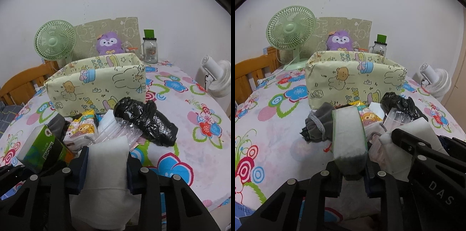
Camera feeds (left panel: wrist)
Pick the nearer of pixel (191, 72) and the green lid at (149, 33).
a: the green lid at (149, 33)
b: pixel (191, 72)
a: the green lid at (149, 33)
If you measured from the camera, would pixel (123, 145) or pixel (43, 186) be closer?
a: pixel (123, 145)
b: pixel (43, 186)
b: pixel (43, 186)
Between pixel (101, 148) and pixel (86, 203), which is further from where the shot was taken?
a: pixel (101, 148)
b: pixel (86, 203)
a: pixel (101, 148)
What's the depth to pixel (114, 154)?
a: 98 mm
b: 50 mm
a: 98 mm
